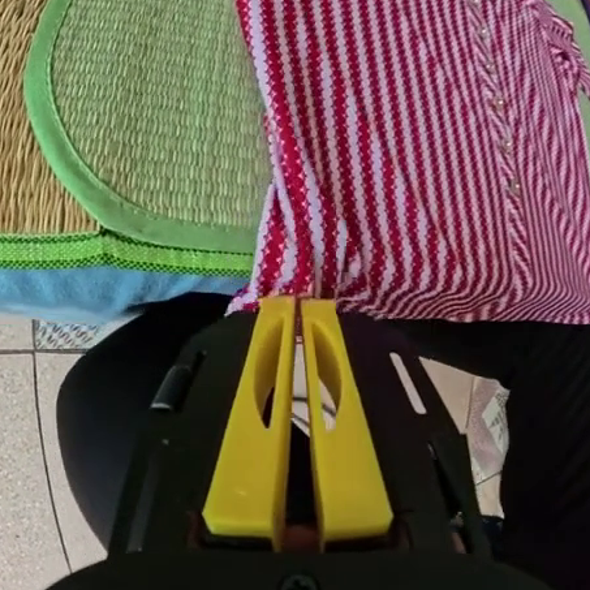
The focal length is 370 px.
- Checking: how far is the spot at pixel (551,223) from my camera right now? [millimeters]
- Roughly 488 millimeters.
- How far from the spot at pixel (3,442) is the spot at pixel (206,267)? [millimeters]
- Roughly 973 millimeters.
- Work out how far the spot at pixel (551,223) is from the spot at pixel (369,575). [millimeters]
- Roughly 610 millimeters.
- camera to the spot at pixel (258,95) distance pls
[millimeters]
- Roughly 270 millimeters.
